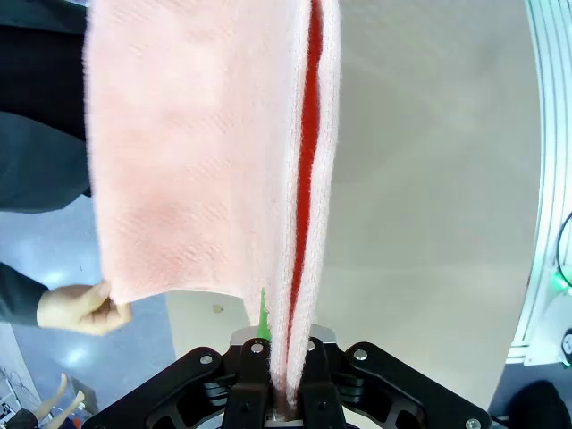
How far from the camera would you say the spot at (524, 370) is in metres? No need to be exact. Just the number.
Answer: 1.26
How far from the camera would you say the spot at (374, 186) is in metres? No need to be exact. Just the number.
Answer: 0.42
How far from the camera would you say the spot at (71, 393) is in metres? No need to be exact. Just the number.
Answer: 2.13
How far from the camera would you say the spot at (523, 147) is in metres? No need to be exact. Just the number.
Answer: 0.36
